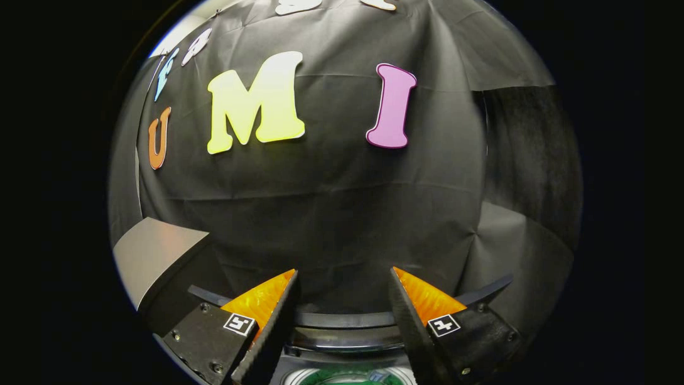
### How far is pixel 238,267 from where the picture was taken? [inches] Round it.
The estimated depth of pixel 238,267 from the camera is 24 inches.

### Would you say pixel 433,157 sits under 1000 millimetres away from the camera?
yes

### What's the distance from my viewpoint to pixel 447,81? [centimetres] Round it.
Pixel 447,81 has a depth from the camera of 47 centimetres.

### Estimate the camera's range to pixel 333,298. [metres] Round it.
The range from the camera to pixel 333,298 is 0.64 metres.

